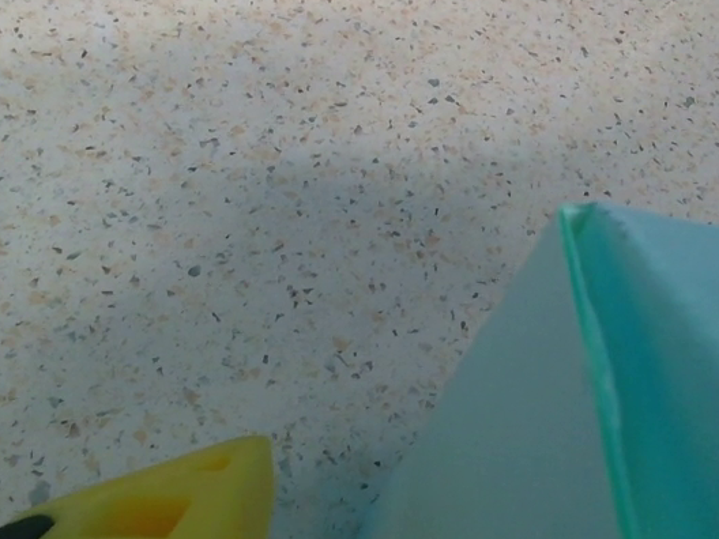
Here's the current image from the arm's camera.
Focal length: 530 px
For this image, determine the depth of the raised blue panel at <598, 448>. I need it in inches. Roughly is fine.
2
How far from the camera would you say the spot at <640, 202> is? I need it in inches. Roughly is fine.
7
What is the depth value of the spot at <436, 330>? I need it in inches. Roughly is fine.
6
